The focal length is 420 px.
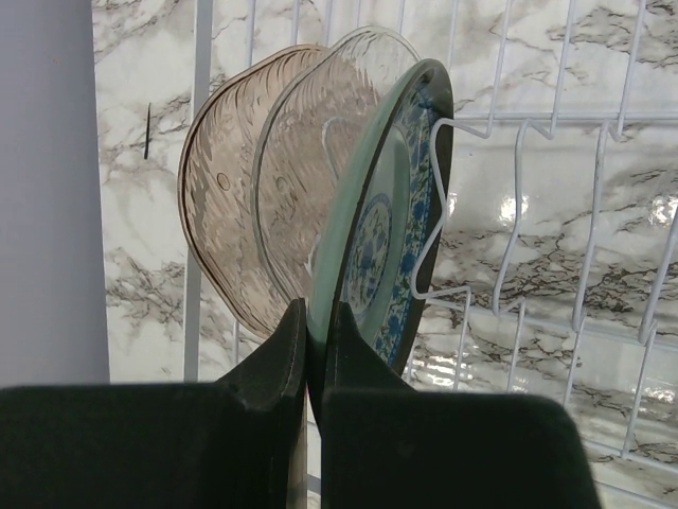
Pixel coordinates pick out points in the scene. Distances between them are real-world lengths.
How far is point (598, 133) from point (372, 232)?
0.489ft

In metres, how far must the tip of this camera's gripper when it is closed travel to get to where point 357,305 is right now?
0.029

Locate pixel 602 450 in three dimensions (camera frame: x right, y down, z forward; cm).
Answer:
(15.3, 11.2, 24.1)

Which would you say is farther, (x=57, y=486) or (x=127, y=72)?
(x=127, y=72)

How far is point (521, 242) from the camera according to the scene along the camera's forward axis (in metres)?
0.248

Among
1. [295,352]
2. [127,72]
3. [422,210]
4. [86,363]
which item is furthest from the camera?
[86,363]

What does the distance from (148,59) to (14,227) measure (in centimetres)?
19.8

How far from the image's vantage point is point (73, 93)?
1.359 ft

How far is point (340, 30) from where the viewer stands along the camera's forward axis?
284 mm

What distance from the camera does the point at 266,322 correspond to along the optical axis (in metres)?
0.190

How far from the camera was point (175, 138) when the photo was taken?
1.187ft

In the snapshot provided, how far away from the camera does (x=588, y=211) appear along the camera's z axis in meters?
0.232

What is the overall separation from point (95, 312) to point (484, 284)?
0.415 m

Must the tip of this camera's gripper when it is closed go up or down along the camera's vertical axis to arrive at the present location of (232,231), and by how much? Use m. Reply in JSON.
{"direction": "up", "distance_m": 0.030}

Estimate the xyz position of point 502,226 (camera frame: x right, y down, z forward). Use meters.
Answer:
(0.098, -0.020, 0.252)

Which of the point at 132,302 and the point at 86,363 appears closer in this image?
the point at 132,302

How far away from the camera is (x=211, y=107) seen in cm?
16.7

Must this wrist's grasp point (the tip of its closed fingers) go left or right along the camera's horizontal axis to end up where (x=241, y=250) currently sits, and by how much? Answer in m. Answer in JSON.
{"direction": "left", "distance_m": 0.034}

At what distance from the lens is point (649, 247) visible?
22.1 cm

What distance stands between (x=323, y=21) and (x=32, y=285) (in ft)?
1.189

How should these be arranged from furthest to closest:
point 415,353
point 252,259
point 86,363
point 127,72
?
point 86,363, point 127,72, point 415,353, point 252,259

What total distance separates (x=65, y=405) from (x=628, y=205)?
264 millimetres

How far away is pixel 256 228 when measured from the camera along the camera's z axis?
0.155m

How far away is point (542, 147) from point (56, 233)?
1.444 feet

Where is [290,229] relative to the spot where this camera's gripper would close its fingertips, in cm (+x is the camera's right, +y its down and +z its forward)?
(-1.4, -3.1, 1.5)

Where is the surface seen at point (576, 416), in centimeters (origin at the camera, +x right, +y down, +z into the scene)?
(14.0, 9.3, 24.5)

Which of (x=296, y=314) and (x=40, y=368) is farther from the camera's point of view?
(x=40, y=368)
